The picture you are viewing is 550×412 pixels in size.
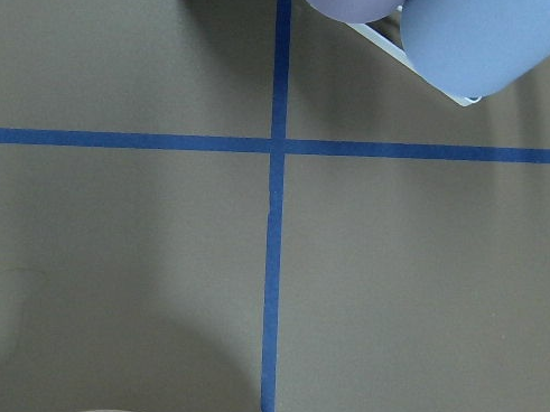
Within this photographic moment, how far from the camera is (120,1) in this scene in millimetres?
343

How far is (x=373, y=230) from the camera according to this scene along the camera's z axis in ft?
1.185

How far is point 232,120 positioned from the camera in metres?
0.351

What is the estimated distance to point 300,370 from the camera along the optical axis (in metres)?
0.359

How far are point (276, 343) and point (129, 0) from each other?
0.831 feet

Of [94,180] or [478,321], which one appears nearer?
[94,180]

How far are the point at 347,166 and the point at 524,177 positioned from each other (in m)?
0.124

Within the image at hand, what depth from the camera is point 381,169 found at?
0.361 metres

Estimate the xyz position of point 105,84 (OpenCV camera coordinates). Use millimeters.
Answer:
(-114, -82, 344)

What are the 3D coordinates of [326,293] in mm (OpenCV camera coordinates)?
(35, 61, 360)

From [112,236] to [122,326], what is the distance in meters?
0.062

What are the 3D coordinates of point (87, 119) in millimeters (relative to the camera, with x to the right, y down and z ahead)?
(-126, -58, 343)

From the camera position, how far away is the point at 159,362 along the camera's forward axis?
1.151 ft

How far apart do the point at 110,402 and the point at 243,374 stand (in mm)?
93

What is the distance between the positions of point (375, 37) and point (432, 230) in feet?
0.449

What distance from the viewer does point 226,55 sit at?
1.148 feet

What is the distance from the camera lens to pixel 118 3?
0.343 m

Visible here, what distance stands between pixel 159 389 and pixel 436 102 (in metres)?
0.274

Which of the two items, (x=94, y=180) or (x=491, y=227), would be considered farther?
(x=491, y=227)

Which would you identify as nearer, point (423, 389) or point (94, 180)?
point (94, 180)

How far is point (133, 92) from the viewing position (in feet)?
1.133
